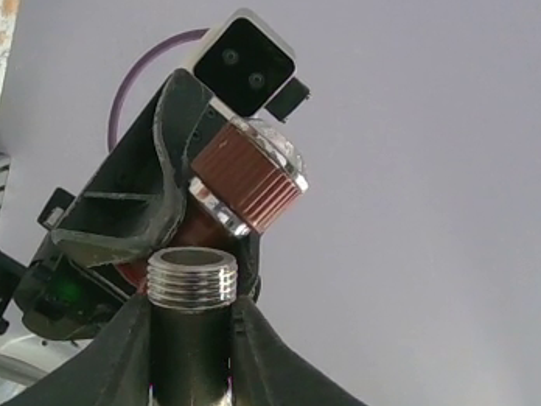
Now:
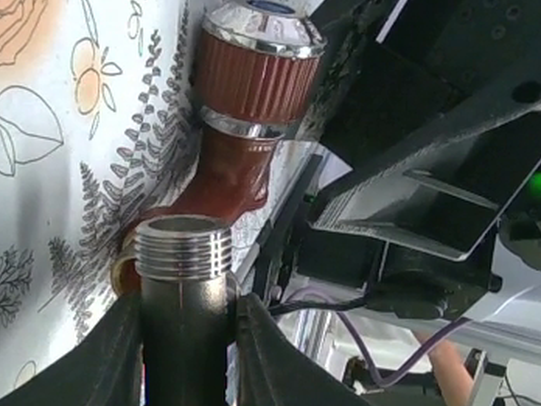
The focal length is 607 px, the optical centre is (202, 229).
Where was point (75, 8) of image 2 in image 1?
out of view
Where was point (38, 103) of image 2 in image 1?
out of view
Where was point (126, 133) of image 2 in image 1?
out of view
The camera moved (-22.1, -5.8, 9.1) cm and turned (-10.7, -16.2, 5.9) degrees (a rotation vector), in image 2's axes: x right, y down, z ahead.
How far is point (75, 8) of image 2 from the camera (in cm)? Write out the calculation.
Match in image 1: out of view, so can't triangulate
Depth ≈ 11.9 cm
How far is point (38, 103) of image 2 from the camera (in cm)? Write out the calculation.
Match in image 1: out of view, so can't triangulate
Depth ≈ 11.5 cm
